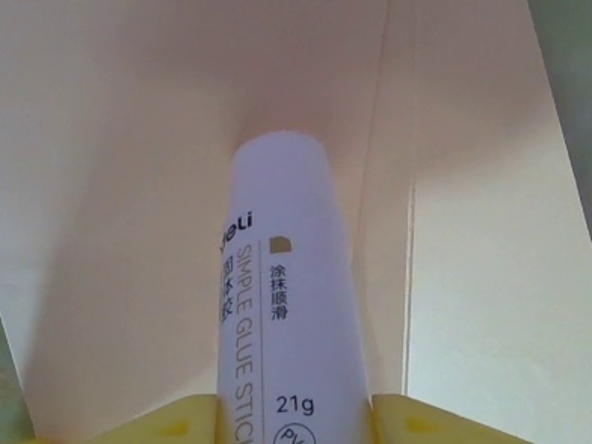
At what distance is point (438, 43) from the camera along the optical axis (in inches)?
5.19

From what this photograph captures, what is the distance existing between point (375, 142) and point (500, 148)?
31mm

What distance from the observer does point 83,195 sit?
0.473 ft

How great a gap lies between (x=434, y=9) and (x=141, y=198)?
0.269 ft

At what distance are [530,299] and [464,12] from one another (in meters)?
0.080

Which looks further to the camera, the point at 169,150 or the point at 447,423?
the point at 169,150

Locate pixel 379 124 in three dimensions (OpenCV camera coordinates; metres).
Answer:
(0.020, -0.023, 0.140)

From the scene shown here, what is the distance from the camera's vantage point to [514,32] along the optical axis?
0.131 metres

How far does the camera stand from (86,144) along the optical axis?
0.139 meters

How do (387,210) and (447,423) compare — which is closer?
(447,423)

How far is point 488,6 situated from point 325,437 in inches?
3.89

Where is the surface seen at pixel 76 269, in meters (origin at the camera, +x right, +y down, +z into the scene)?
(-0.057, 0.012, 0.153)

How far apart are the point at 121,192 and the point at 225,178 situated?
0.026 meters

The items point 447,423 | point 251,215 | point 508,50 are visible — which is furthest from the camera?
point 508,50

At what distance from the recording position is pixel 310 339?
0.090 metres

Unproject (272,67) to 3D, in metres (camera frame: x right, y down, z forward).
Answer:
(-0.005, -0.035, 0.133)

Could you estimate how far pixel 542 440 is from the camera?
0.185m

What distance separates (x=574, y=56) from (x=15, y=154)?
13.4cm

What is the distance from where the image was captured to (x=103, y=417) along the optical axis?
17.3 cm

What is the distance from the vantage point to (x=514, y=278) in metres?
0.159

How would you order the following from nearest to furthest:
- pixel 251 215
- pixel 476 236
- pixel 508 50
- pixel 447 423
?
pixel 447 423 → pixel 251 215 → pixel 508 50 → pixel 476 236

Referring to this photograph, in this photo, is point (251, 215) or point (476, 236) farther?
point (476, 236)

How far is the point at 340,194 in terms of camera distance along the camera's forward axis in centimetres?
14.7
